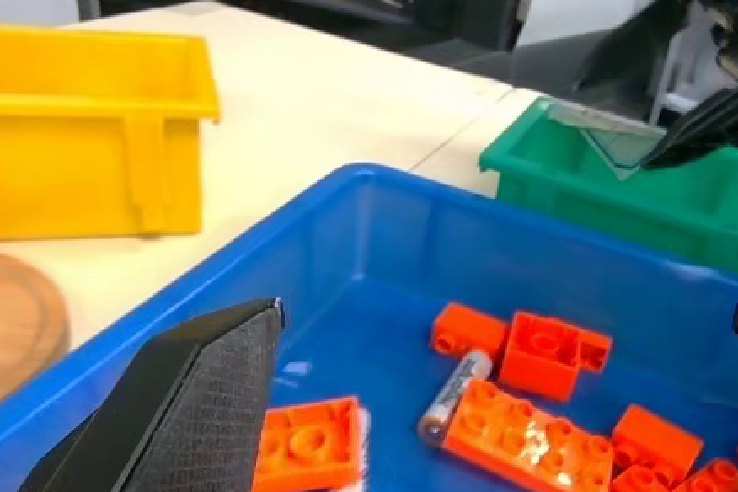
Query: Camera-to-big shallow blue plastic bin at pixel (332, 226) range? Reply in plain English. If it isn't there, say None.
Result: That's 300 millimetres.
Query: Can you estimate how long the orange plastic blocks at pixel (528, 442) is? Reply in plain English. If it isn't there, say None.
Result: Probably 59 millimetres.
